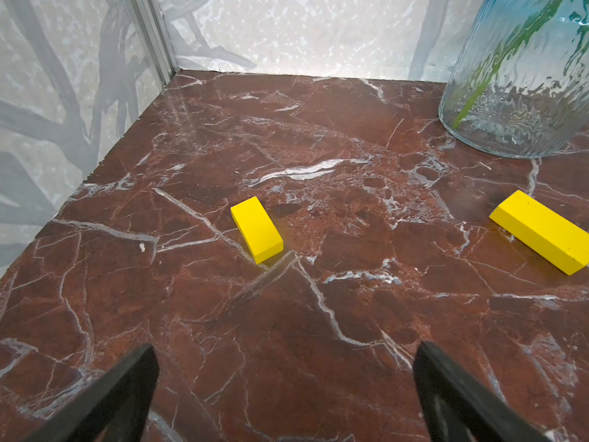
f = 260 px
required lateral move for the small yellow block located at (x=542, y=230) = Right.
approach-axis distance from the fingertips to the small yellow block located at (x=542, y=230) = 10.3 centimeters.
